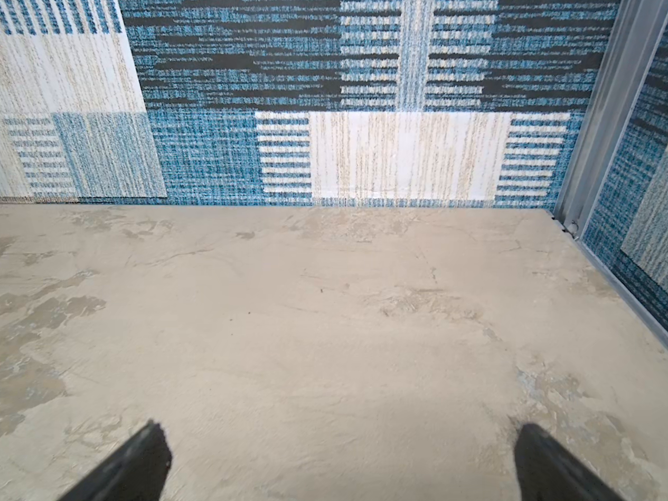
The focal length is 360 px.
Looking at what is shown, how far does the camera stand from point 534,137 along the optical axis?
1.465 feet

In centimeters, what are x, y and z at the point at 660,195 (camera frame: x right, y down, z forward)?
(33.1, -5.3, 35.2)

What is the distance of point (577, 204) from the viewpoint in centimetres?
46.4

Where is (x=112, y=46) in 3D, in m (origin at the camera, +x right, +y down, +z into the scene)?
(-0.265, -0.229, 0.431)

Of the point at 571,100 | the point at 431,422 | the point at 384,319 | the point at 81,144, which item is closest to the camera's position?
the point at 431,422

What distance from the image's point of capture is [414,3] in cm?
38.7

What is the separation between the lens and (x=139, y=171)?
1.664ft

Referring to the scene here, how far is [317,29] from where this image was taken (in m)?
0.41

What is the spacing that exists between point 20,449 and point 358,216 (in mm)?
352

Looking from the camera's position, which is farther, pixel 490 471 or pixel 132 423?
pixel 132 423

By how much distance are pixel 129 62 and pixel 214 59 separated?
0.10 metres

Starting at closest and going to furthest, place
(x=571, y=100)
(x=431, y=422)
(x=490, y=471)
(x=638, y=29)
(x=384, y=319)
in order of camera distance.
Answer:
(x=490, y=471) → (x=431, y=422) → (x=384, y=319) → (x=638, y=29) → (x=571, y=100)

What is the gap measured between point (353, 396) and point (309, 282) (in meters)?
0.12

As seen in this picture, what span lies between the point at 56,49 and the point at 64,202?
7.88 inches

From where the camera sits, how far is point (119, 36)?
1.391 feet

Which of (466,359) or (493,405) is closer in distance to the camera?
(493,405)

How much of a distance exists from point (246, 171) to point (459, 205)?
30.2 centimetres

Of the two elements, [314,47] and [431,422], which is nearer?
[431,422]

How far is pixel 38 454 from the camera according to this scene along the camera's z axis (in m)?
0.22

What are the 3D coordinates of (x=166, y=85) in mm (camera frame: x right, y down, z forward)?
(-209, -193, 449)

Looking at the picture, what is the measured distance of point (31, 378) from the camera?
10.48 inches

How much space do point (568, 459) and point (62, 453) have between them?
0.27 m

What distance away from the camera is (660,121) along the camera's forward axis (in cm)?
35.1
